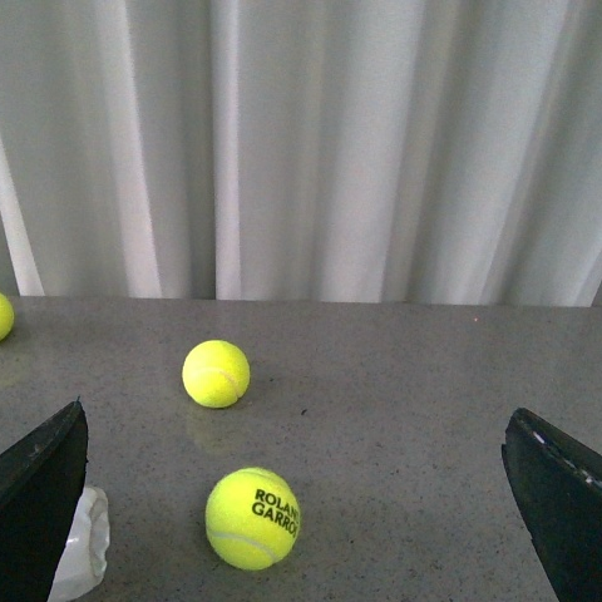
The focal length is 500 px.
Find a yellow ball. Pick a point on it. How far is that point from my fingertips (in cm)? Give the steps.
Where the fingertips would meet: at (285, 419), depth ~ 10.0 cm
Yellow ball: at (252, 507), depth ~ 33.2 cm
Ahead = object depth - fingertip depth = 33.2 - 10.0 = 23.2 cm
Right of the fingertips ~ -0.4 cm
Down from the fingertips ~ 11.1 cm
Total distance = sqrt(ahead**2 + right**2 + down**2) = sqrt(23.2**2 + (-0.4)**2 + 11.1**2) = 25.7 cm
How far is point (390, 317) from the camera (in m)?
0.672
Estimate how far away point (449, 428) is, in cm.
48.9
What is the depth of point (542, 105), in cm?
56.9
